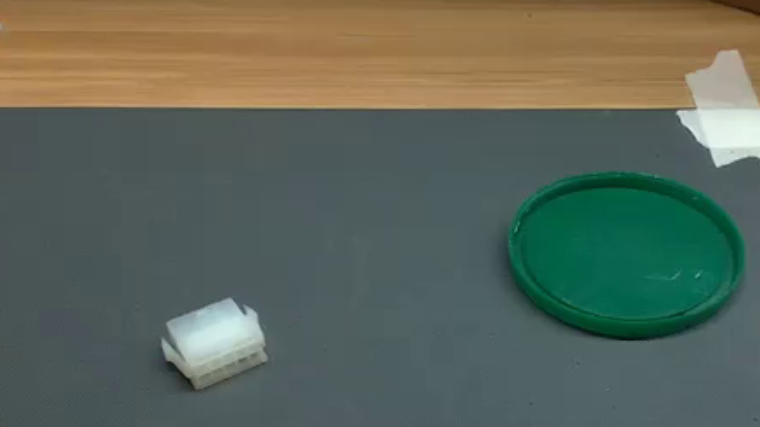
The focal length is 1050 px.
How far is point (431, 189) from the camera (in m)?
0.422
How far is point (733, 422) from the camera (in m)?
0.332
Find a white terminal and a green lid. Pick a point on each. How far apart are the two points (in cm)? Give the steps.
White terminal: pixel (217, 343), depth ≈ 33.5 cm
Green lid: pixel (629, 251), depth ≈ 39.1 cm
Difference in the image plane ≈ 14.0 cm
Depth difference = 39.1 - 33.5 = 5.6 cm
Straight-line distance = √(difference in the image plane² + depth difference²) = √(14.0² + 5.6²) = 15.1 cm
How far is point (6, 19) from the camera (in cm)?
51.9
